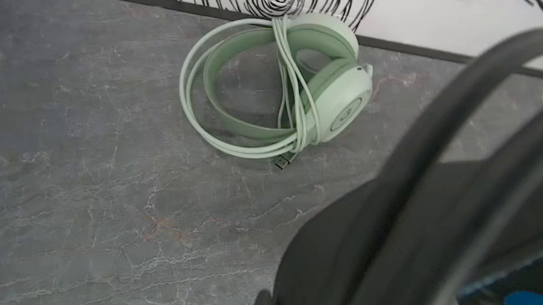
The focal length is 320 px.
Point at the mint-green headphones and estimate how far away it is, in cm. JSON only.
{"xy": [324, 98], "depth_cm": 34.8}
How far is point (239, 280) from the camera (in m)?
0.328
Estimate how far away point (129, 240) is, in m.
0.322
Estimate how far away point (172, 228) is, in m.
0.337
